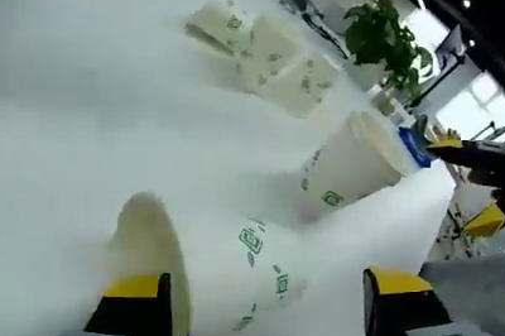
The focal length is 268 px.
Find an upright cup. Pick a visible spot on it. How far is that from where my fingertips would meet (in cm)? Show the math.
Where the fingertips would meet: pixel (259, 253), depth ≈ 12.4 cm
Upright cup: pixel (347, 169), depth ≈ 20.9 cm
Ahead = object depth - fingertip depth = 20.9 - 12.4 = 8.5 cm
Right of the fingertips ≈ 7.0 cm
Down from the fingertips ≈ -3.5 cm
Straight-line distance = sqrt(ahead^2 + right^2 + down^2) = sqrt(8.5^2 + 7.0^2 + (-3.5)^2) = 11.6 cm
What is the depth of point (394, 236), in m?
0.35
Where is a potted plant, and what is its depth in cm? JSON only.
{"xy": [385, 43], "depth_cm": 75.5}
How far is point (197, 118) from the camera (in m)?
0.23
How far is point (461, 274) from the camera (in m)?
0.33
